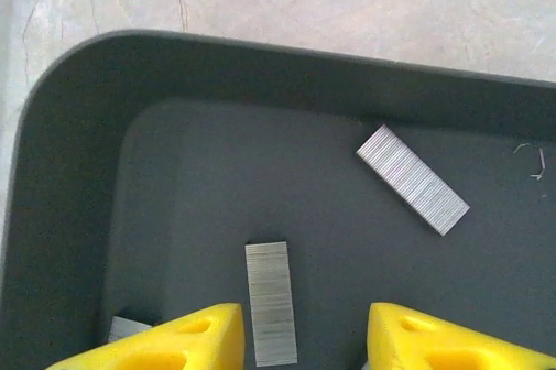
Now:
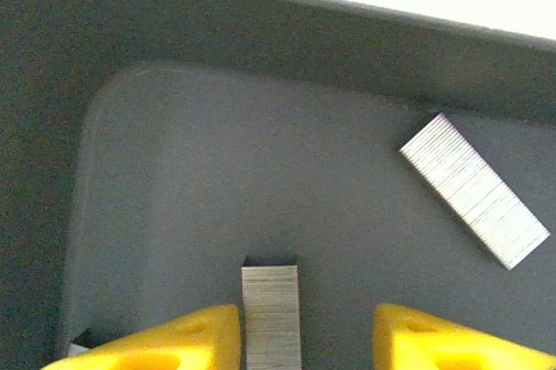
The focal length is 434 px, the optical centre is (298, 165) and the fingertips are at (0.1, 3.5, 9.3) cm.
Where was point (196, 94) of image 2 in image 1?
[204, 120]
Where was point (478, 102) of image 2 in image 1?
[409, 114]
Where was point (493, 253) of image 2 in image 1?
[430, 224]
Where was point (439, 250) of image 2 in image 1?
[390, 224]
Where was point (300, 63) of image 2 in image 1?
[280, 92]
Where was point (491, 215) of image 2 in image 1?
[426, 196]
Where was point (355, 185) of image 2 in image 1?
[325, 180]
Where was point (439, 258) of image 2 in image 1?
[391, 230]
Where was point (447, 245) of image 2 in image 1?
[395, 220]
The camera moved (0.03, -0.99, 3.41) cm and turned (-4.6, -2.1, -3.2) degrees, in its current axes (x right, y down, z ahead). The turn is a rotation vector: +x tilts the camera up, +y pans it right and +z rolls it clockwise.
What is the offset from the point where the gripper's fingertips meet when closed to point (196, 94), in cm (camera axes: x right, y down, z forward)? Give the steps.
Match in image 1: (204, 120)
Lens distortion: small
With the camera's turn undone = (204, 120) rotated by (4.6, 2.1, 3.2) degrees = (223, 80)
Parallax in x = 223 - 196 = 27 px
Pixels from centre = 223 - 298 = -75 px
Depth = (focal length * move right - pixels from centre * move ahead) / parallax = (434 * 0.03 - (-75) * 3.41) / 27 = (13.02 - (-255.75)) / 27 = 268.77 / 27 = 10.0 cm
Right of the camera = (x - centre x) * depth / focal length = (196 - 298) * 10.0 / 434 = -2.4 cm
Down from the camera = (y - centre y) * depth / focal length = (94 - 165) * 10.0 / 434 = -1.6 cm
Offset = (right, down, depth) - fingertips = (-2.4, -1.6, 10.0) - (0.1, 3.5, 9.3) = (-2.5, -5.1, 0.7) cm
Would closing now pinch that exact spot? no
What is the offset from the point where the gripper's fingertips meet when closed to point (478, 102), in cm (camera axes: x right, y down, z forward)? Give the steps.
Match in image 1: (409, 114)
Lens distortion: small
With the camera's turn undone = (409, 114) rotated by (4.6, 2.1, 3.2) degrees = (431, 84)
Parallax in x = 431 - 478 = -47 px
Pixels from centre = 431 - 298 = 133 px
Depth = (focal length * move right - pixels from centre * move ahead) / parallax = (434 * 0.03 - 133 * 3.41) / (-47) = (13.02 - 453.53) / (-47) = -440.51 / (-47) = 9.4 cm
Right of the camera = (x - centre x) * depth / focal length = (478 - 298) * 9.4 / 434 = 3.9 cm
Down from the camera = (y - centre y) * depth / focal length = (102 - 165) * 9.4 / 434 = -1.4 cm
Offset = (right, down, depth) - fingertips = (3.9, -1.4, 9.4) - (0.1, 3.5, 9.3) = (3.8, -4.9, 0.1) cm
Would closing now pinch that exact spot? no
